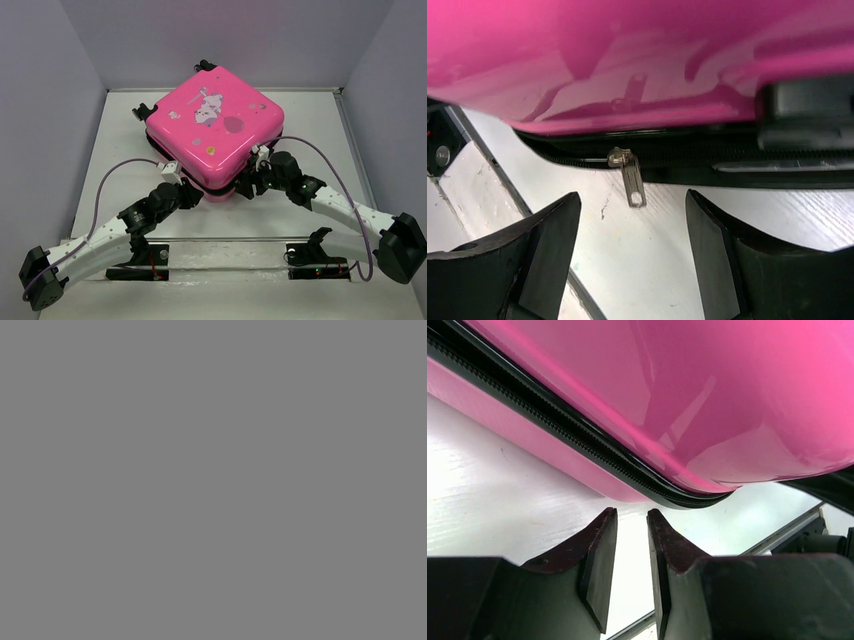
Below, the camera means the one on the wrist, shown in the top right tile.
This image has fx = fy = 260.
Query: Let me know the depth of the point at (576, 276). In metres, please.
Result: 0.281 m
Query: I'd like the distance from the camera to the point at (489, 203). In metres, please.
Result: 0.330 m
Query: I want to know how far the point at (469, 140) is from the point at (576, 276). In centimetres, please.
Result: 24.7 cm
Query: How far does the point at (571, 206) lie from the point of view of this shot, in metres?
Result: 0.131 m
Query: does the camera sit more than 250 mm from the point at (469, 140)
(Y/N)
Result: Y
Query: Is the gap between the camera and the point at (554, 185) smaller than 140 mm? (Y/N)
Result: N
